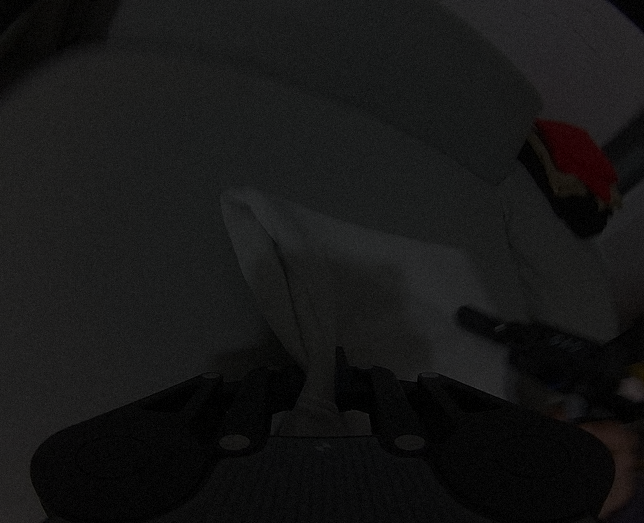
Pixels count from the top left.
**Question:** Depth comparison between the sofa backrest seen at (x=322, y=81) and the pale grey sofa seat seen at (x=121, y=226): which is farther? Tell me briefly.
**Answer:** Looks like the sofa backrest.

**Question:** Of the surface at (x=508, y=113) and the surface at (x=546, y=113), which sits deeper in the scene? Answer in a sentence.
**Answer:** I'd go with the surface at (x=546, y=113).

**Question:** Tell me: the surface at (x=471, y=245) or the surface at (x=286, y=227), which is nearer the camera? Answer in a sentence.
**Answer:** That would be the surface at (x=286, y=227).

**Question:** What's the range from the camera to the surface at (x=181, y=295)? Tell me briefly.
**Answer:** Looks like 16.7 centimetres.

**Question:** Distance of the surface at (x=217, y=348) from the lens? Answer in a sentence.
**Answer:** I'd say 16.1 centimetres.

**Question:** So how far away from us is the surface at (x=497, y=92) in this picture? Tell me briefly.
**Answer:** Maybe 38.5 centimetres.

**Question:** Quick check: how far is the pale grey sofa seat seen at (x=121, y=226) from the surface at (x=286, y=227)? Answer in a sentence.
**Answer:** They're about 11.9 centimetres apart.

